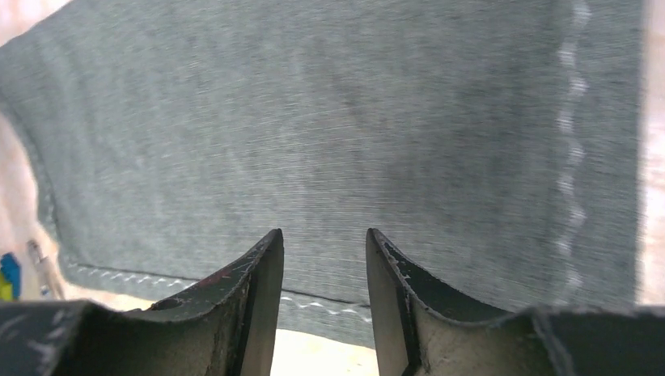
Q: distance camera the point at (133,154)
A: 27.8 centimetres.
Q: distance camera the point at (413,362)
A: 6.4 centimetres.
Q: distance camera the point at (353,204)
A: 18.2 centimetres.
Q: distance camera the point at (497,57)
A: 13.4 centimetres.
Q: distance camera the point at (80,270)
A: 38.3 centimetres.
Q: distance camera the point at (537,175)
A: 13.5 centimetres.
